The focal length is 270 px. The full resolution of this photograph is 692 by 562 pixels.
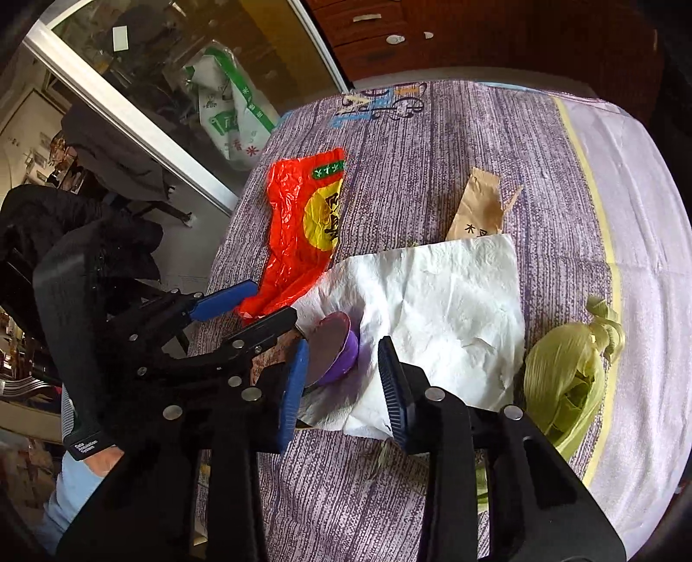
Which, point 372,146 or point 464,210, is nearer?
point 464,210

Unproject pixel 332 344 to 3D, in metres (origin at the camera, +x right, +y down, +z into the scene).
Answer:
(-0.006, 0.040, 0.159)

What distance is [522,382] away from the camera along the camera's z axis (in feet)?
0.44

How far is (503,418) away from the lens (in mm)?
63

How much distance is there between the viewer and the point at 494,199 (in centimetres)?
17.5

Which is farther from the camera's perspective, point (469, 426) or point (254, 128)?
point (254, 128)

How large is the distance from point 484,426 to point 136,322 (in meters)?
0.21

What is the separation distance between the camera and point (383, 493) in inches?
5.81

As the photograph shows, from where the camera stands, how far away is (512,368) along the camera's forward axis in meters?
0.13

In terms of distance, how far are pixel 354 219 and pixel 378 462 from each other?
202 millimetres

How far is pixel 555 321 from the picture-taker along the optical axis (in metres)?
0.15

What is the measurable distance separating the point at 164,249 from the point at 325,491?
1488 millimetres

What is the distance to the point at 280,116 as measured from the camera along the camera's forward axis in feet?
3.01

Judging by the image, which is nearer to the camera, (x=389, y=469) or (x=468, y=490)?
(x=468, y=490)

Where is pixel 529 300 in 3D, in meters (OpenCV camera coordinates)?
(0.137, 0.015, 0.160)

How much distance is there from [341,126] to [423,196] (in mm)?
162

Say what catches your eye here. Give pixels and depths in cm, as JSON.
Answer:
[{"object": "small purple plastic cup", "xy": [335, 350], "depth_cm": 15.3}, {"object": "torn brown paper sachet", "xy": [478, 207], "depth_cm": 18.1}, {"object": "white crumpled paper napkin", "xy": [441, 311], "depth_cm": 16.6}]

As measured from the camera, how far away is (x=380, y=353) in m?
0.12
